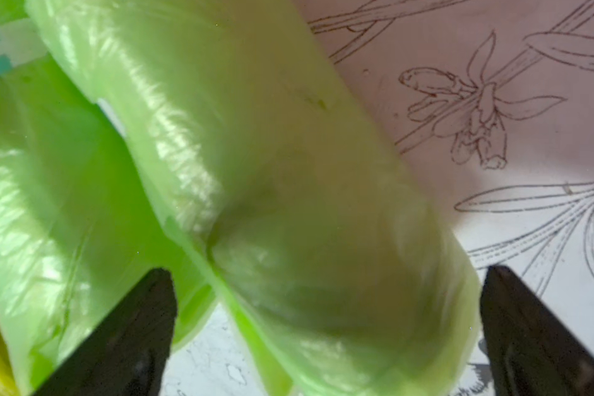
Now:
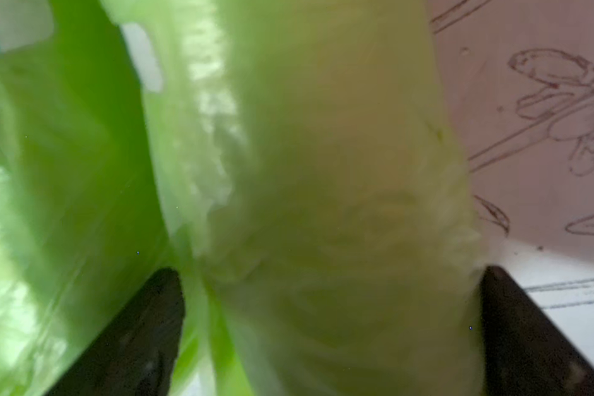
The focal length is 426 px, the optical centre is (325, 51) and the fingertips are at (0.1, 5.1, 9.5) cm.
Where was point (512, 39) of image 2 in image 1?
[399, 61]
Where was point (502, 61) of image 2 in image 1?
[394, 78]
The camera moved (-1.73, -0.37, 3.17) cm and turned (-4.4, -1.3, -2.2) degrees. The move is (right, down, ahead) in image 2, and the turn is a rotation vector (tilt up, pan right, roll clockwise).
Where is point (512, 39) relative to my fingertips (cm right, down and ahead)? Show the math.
In image 1: (399, 61)
Lens distortion: small
Without the rotation = (399, 61) rotated by (4.4, 1.3, 2.2) degrees = (409, 31)
Disparity in x = 409 - 512 = -103 px
Pixels from centre = 409 - 325 = 84 px
Depth = (focal length * move right - pixels from centre * move ahead) / disparity = (426 * (-1.73) - 84 * 3.17) / (-103) = (-736.98 - 266.28) / (-103) = -1003.26 / (-103) = 9.7 cm
Right of the camera = (x - centre x) * depth / focal length = (512 - 325) * 9.7 / 426 = 4.3 cm
Down from the camera = (y - centre y) * depth / focal length = (39 - 51) * 9.7 / 426 = -0.3 cm
From the fingertips = (right, down, depth) - fingertips = (4.3, -0.3, 9.7) - (0.1, 5.1, 9.5) = (4.2, -5.4, 0.2) cm
Between the fingers? no
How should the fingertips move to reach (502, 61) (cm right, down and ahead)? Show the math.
In image 1: (394, 78)
Lens distortion: small
Without the rotation = (394, 78) rotated by (4.4, 1.3, 2.2) degrees = (403, 48)
Disparity in x = 403 - 502 = -99 px
Pixels from centre = 403 - 325 = 78 px
Depth = (focal length * move right - pixels from centre * move ahead) / disparity = (426 * (-1.73) - 78 * 3.17) / (-99) = (-736.98 - 247.26) / (-99) = -984.24 / (-99) = 9.9 cm
Right of the camera = (x - centre x) * depth / focal length = (502 - 325) * 9.9 / 426 = 4.1 cm
Down from the camera = (y - centre y) * depth / focal length = (61 - 51) * 9.9 / 426 = 0.2 cm
From the fingertips = (right, down, depth) - fingertips = (4.1, 0.2, 9.9) - (0.1, 5.1, 9.5) = (4.0, -4.9, 0.4) cm
Between the fingers? no
